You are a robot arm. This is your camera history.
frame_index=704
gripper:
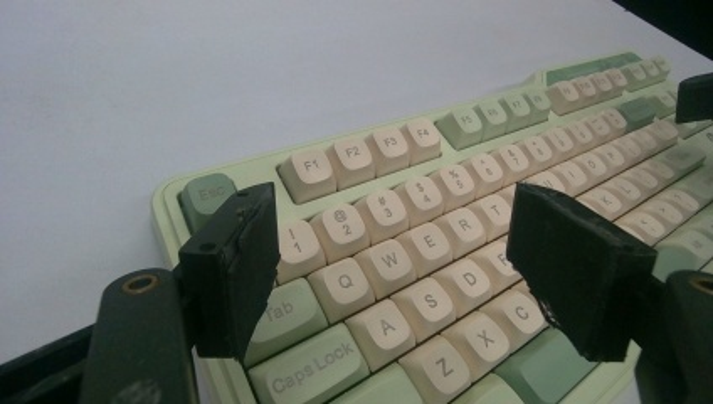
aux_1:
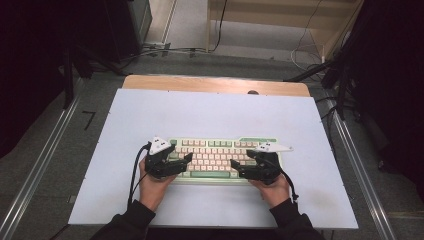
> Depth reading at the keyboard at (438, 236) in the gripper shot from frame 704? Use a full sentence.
From where the picture was taken, the keyboard at (438, 236) in the gripper shot from frame 704 is about 140 millimeters away.
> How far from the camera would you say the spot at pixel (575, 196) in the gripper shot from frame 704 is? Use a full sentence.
The distance between the lens and the spot at pixel (575, 196) in the gripper shot from frame 704 is 182 millimeters.
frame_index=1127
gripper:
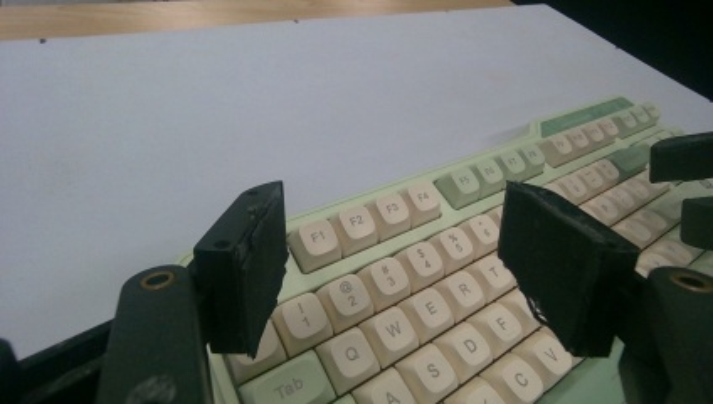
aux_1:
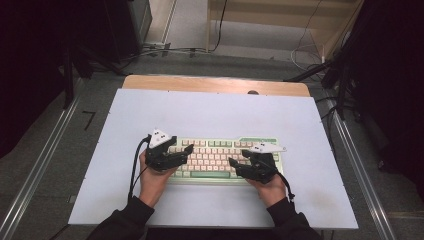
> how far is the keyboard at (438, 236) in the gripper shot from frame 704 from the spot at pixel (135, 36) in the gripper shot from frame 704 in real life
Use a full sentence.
The 3D distance between the spot at pixel (135, 36) in the gripper shot from frame 704 and the keyboard at (438, 236) in the gripper shot from frame 704 comes to 225 millimeters.
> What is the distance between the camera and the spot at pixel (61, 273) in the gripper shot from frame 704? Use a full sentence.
The depth at the spot at pixel (61, 273) in the gripper shot from frame 704 is 135 millimeters.
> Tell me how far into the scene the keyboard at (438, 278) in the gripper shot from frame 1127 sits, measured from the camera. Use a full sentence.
The keyboard at (438, 278) in the gripper shot from frame 1127 appears at a camera distance of 158 millimeters.
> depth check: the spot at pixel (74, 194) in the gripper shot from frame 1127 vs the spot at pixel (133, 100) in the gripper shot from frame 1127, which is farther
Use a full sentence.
Out of the spot at pixel (74, 194) in the gripper shot from frame 1127 and the spot at pixel (133, 100) in the gripper shot from frame 1127, the one further from the camera is the spot at pixel (133, 100) in the gripper shot from frame 1127.
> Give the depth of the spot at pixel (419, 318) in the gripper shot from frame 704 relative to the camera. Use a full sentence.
The distance between the camera and the spot at pixel (419, 318) in the gripper shot from frame 704 comes out to 120 millimeters.
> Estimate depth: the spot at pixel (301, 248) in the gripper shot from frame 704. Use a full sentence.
The distance between the camera and the spot at pixel (301, 248) in the gripper shot from frame 704 comes out to 122 millimeters.
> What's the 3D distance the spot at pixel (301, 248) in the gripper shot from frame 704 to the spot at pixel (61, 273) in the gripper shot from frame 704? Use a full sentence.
The distance separating the spot at pixel (301, 248) in the gripper shot from frame 704 and the spot at pixel (61, 273) in the gripper shot from frame 704 is roughly 94 millimeters.
